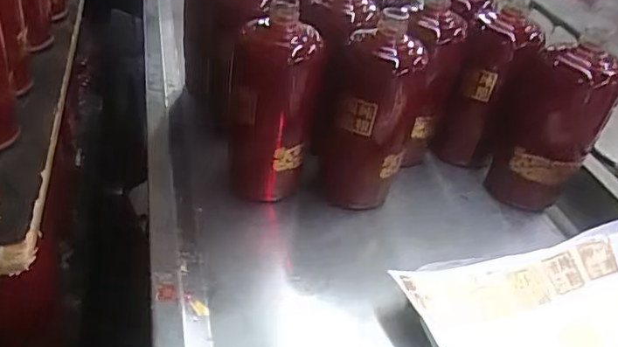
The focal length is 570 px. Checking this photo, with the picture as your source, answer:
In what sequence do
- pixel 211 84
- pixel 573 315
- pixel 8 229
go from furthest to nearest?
pixel 211 84 > pixel 573 315 > pixel 8 229

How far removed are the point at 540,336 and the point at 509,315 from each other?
0.089ft

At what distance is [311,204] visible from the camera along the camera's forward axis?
1.912 ft

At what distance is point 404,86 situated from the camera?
1.781 ft

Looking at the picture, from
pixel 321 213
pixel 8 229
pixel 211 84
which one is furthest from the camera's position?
pixel 211 84

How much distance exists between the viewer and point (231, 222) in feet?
1.759

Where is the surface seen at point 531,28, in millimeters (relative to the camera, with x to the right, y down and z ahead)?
(234, -153, 627)

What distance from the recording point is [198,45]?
25.71 inches

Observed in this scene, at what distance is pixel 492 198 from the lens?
650 millimetres

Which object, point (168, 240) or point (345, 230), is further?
point (345, 230)

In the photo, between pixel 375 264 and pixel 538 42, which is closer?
pixel 375 264

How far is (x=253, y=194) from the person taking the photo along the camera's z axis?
0.561 metres

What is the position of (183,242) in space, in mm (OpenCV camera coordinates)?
(-112, 61, 500)

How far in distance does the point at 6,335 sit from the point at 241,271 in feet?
0.826

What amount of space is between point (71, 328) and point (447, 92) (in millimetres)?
490

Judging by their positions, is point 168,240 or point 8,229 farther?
point 168,240

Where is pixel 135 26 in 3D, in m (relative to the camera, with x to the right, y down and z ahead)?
(-0.530, -0.447, 1.713)

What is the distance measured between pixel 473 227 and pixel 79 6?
624mm

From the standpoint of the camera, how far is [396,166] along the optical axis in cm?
56.3

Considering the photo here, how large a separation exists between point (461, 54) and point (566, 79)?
0.107 metres

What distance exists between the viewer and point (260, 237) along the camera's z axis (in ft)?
1.727

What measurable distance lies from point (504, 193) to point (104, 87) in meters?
0.853

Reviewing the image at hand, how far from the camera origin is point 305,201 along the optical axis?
1.922 feet
